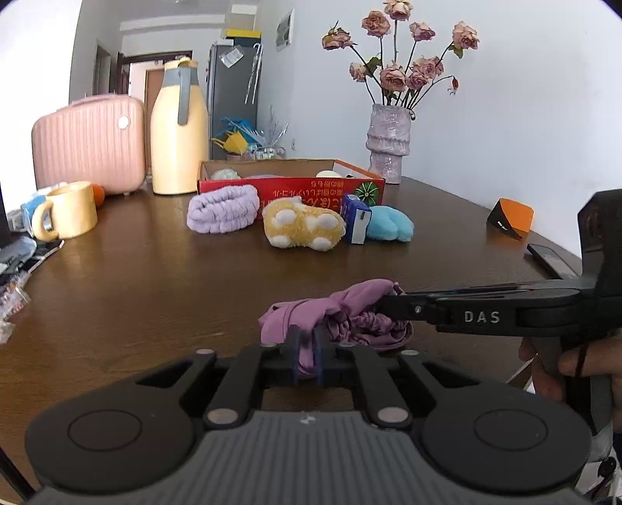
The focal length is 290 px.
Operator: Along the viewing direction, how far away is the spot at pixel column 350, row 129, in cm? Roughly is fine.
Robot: 139
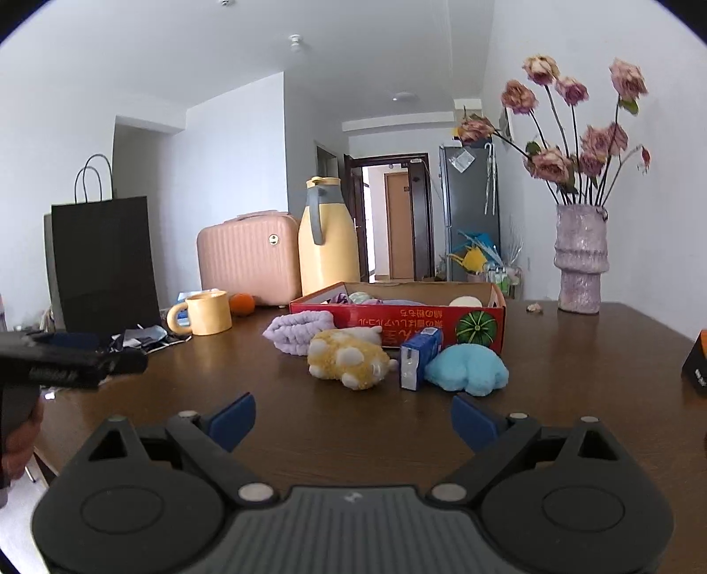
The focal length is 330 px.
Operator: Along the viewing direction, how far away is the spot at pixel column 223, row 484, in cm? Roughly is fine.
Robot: 6
